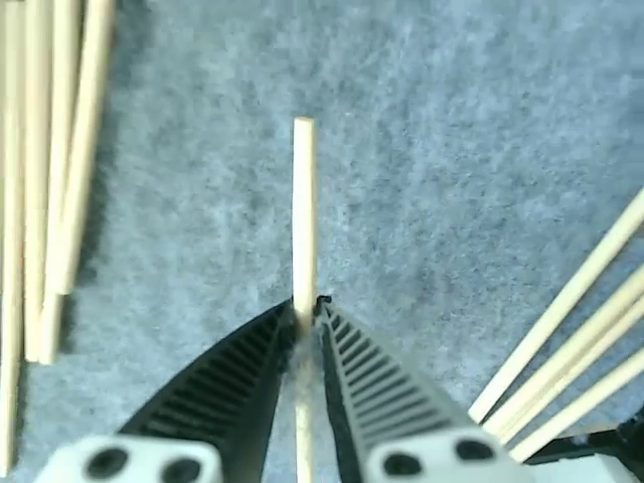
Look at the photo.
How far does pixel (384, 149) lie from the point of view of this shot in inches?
~5.2 inches.

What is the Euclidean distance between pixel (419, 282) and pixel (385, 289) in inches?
~0.4 inches.

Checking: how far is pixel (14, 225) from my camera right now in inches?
~5.6 inches.

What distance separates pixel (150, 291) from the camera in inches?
~6.2 inches.

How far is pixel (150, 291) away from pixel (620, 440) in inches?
~7.6 inches.

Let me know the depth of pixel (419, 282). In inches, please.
~6.0 inches.

